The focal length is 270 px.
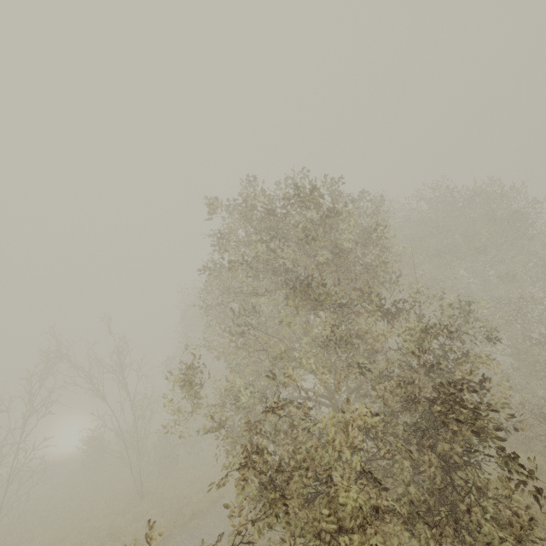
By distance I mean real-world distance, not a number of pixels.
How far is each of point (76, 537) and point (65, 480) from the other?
484 inches

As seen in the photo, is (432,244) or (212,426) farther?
(432,244)

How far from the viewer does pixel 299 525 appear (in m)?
4.28

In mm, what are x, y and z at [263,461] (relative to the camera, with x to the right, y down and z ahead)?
(-175, 3356, 4871)

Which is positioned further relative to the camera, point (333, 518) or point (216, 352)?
point (216, 352)

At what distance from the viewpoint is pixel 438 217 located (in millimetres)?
17500

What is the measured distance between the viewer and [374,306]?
6875mm

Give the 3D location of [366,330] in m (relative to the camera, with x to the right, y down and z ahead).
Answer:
(2.60, 1.60, 7.59)

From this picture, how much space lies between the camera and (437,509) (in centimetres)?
540

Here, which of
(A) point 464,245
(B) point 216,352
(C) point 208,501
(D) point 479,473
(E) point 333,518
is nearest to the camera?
(E) point 333,518

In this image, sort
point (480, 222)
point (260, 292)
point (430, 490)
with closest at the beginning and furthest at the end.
1. point (430, 490)
2. point (260, 292)
3. point (480, 222)

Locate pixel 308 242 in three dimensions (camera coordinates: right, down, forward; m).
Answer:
(0.94, -0.80, 7.21)

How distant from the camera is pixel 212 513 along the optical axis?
13.4 meters

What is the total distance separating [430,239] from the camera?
57.5 feet

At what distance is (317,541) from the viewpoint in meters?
4.06

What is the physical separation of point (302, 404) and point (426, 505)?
155 inches

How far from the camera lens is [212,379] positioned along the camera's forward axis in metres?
21.5

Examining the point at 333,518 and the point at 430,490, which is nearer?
the point at 333,518

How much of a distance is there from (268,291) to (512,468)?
627 centimetres

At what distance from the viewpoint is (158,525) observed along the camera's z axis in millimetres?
12852

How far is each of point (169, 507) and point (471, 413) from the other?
1494 cm

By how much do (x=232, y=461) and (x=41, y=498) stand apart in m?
23.4
